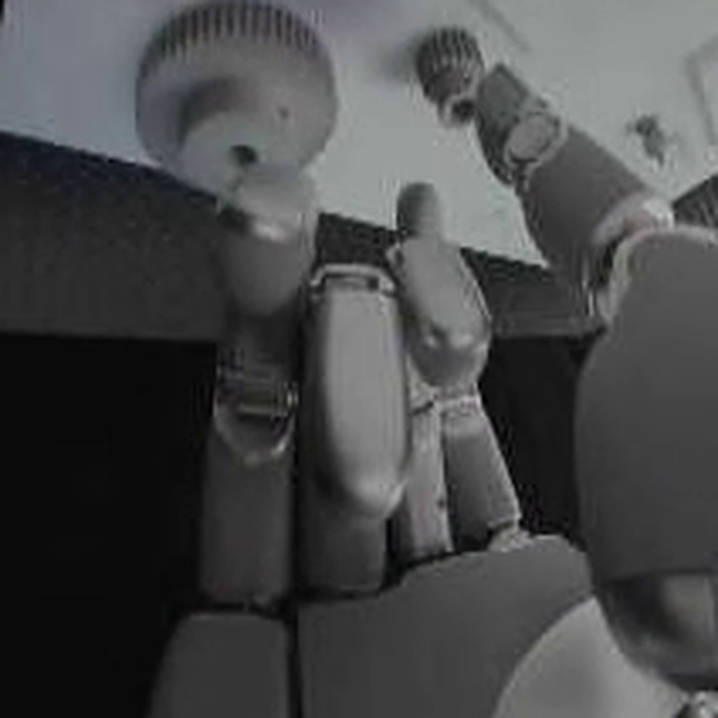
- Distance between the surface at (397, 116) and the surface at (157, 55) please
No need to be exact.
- Best guess: 9 cm.
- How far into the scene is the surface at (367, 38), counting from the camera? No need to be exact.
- It's 13 cm away.
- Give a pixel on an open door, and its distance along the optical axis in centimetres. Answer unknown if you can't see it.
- unknown
